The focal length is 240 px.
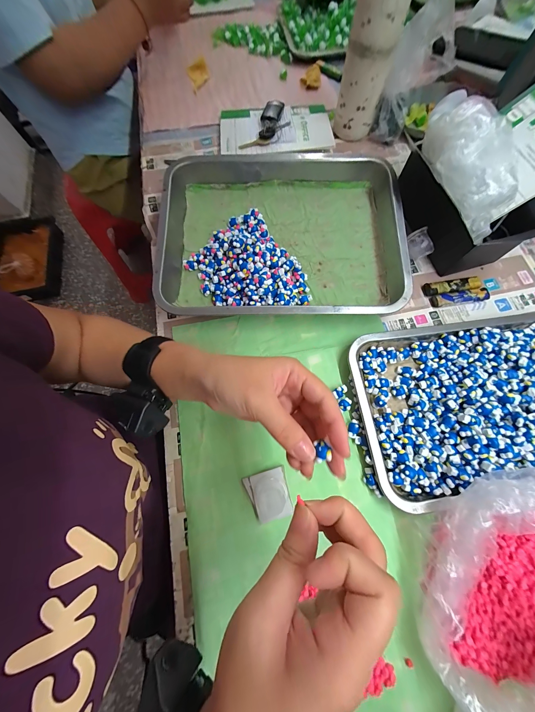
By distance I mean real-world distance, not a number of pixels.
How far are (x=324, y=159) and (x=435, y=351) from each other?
0.35 m

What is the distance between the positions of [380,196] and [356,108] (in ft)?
0.51

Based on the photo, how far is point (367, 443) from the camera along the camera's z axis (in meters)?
0.29

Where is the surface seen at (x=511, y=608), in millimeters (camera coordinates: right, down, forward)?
(232, 241, 232)

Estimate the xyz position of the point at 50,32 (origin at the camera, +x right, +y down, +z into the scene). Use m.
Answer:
(-0.463, -0.693, 0.521)

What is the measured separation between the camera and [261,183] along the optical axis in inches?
16.26

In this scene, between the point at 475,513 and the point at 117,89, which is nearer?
the point at 475,513

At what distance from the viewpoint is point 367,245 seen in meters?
0.39

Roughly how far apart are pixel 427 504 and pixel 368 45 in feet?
1.95

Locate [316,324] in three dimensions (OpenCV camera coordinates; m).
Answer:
(0.070, -0.045, 0.350)

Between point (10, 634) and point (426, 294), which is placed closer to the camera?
point (10, 634)

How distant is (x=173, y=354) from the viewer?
230 mm

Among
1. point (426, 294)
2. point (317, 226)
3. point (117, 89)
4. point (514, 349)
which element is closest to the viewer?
point (514, 349)

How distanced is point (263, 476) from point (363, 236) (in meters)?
0.39

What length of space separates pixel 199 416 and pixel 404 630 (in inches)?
12.20

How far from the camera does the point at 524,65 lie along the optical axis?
344 mm

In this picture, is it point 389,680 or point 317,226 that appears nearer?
point 389,680

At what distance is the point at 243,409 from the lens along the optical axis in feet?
0.61

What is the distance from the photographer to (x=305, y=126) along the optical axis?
0.45m

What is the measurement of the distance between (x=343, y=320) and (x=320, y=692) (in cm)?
32.9

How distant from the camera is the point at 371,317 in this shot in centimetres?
35.7

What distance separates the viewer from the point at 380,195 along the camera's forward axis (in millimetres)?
385

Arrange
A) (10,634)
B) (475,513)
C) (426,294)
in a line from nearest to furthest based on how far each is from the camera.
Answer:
(10,634)
(475,513)
(426,294)
